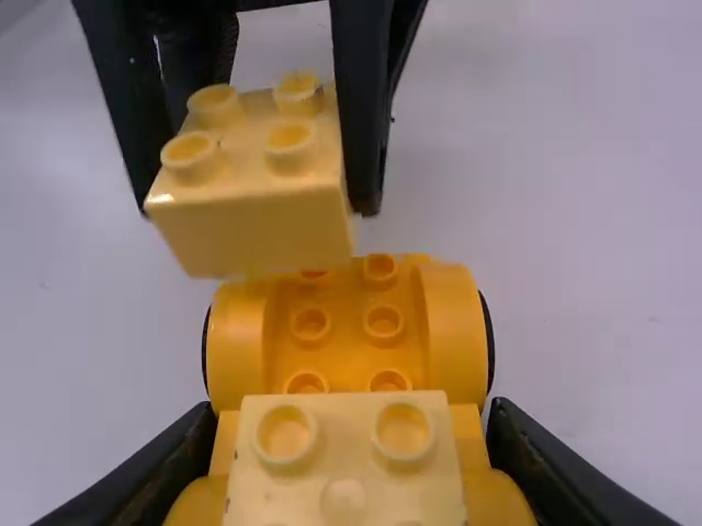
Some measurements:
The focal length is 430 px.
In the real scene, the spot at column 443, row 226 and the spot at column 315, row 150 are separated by 8 centimetres, point to point.
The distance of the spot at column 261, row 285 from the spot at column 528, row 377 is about 7 centimetres.
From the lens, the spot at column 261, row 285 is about 10 centimetres away.
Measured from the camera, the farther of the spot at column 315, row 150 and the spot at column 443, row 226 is the spot at column 443, row 226.
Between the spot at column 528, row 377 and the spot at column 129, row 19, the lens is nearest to the spot at column 129, row 19.
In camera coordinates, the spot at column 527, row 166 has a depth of 17 centimetres.
